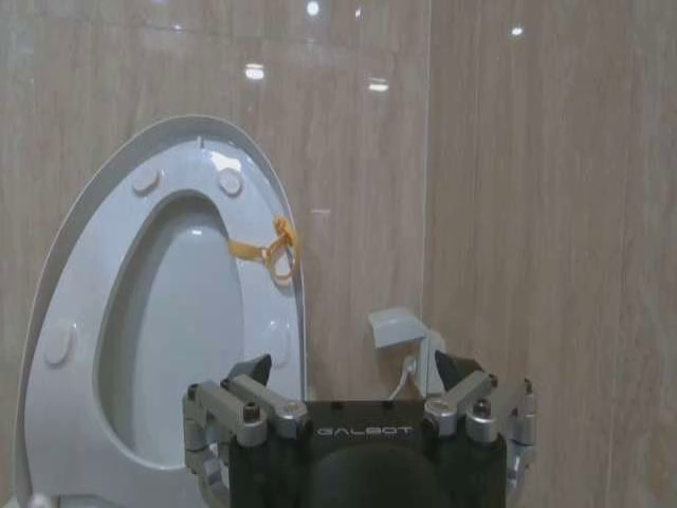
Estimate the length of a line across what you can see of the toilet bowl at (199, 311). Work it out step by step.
Actual size: about 38.2 cm
Edges: (32, 310), (302, 313)
Size in the image = sqrt((302 - 32)^2 + (313 - 310)^2) = 270 px
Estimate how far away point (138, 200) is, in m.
0.529
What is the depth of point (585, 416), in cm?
33.3
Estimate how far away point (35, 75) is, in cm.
75.8
